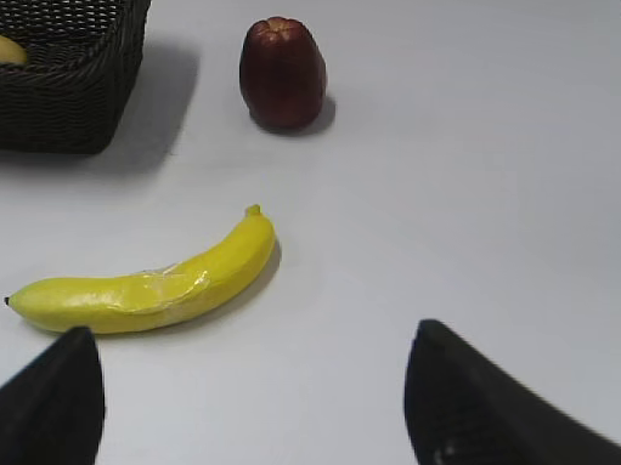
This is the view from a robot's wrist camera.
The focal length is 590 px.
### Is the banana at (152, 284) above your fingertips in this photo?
Yes.

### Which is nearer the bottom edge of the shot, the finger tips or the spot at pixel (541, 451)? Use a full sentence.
The spot at pixel (541, 451) is nearer the bottom of the shot than the finger tips.

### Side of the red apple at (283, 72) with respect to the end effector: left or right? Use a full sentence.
Relative to my fingers, the red apple at (283, 72) is on my right.

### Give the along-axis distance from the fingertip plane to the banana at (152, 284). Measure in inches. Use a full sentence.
The banana at (152, 284) lies ahead of the gripper tips, along the gripper axis, by 8.9 inches.

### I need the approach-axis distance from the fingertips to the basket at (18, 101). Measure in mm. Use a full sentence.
Only counting the approach direction, the basket at (18, 101) is forward of the fingertip plane by 337 millimeters.

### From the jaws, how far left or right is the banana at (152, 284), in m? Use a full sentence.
Lining my fingers up with the banana at (152, 284) takes a sideways move of 0.060 meters to the left.

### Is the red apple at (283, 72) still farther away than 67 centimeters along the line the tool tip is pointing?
No

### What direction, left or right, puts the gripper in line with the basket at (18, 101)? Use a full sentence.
For alignment with the basket at (18, 101), the direction of travel is left.

